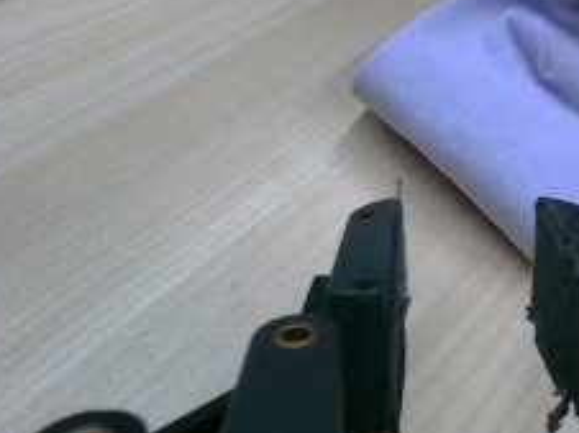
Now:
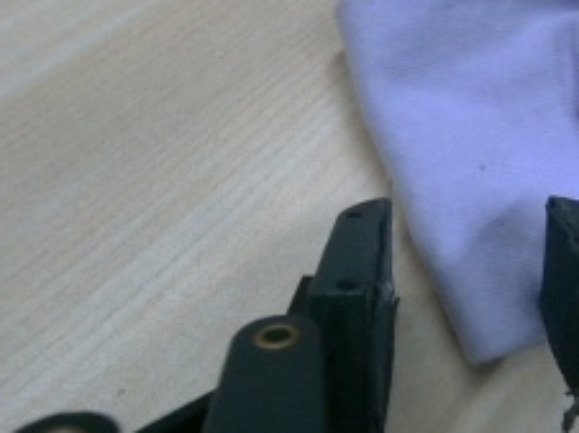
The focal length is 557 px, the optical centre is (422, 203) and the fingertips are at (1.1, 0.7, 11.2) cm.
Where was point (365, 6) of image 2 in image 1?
[375, 75]
